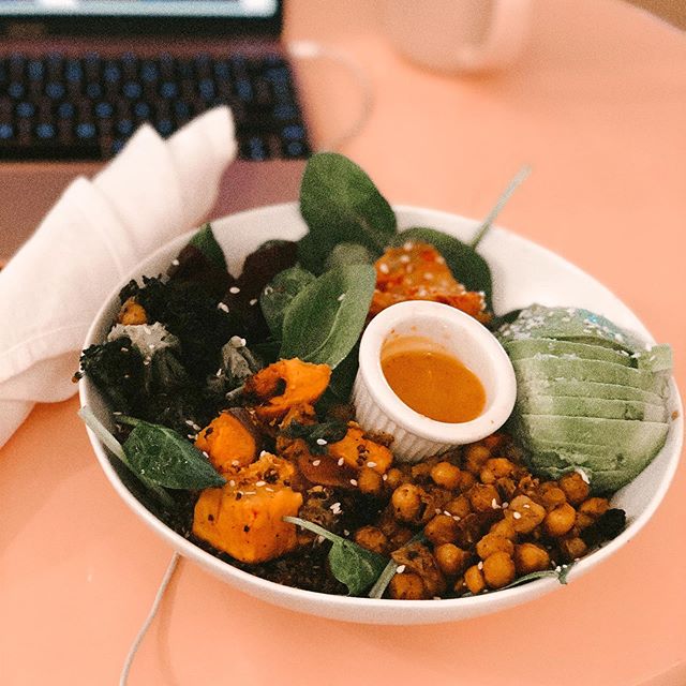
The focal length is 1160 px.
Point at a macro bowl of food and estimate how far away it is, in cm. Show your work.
Pixel: (334, 479)
Opposite edges: (81, 363), (677, 458)
Span in pixels = √((677 - 81)² + (458 - 363)²) = 604 px
Real span ≈ 22.8 cm
Depth = focal length × real span / span in pixels = 1160 × 22.8 / 604 = 43.8 cm
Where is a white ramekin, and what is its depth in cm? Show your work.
Pixel: (453, 343)
Opposite edges: (355, 405), (505, 352)
Span in pixels = √((505 - 355)² + (405 - 352)²) = 159 px
Real span ≈ 6.1 cm
Depth = focal length × real span / span in pixels = 1160 × 6.1 / 159 = 44.5 cm
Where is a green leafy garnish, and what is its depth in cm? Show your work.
Pixel: (341, 209)
Opposite edges: (325, 152), (351, 242)
Span in pixels = √((351 - 325)² + (242 - 152)²) = 94 px
Real span ≈ 4.1 cm
Depth = focal length × real span / span in pixels = 1160 × 4.1 / 94 = 50.6 cm
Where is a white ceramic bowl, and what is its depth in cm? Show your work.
Pixel: (512, 289)
Opposite edges: (79, 388), (680, 414)
Span in pixels = √((680 - 79)² + (414 - 388)²) = 602 px
Real span ≈ 25.2 cm
Depth = focal length × real span / span in pixels = 1160 × 25.2 / 602 = 48.6 cm
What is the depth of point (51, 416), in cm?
47.9
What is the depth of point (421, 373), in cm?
46.9
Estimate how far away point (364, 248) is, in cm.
50.3
